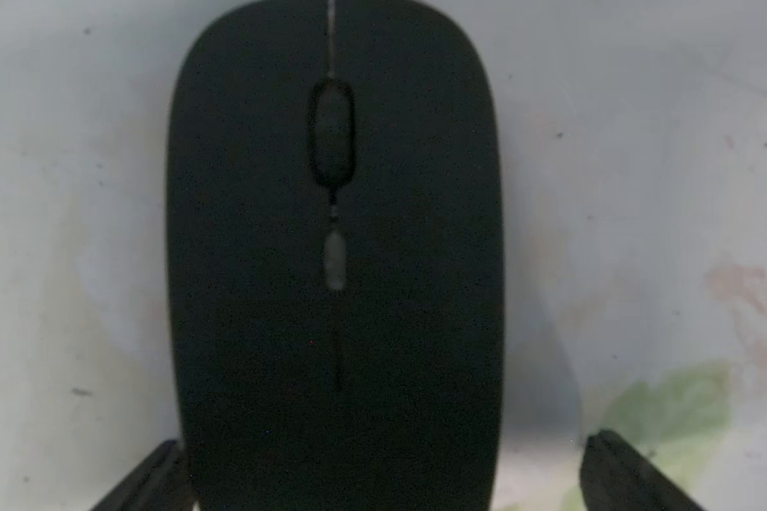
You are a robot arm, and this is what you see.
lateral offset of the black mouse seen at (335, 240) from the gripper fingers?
Left: 0.007 m
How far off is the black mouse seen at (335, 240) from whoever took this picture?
About 0.070 m
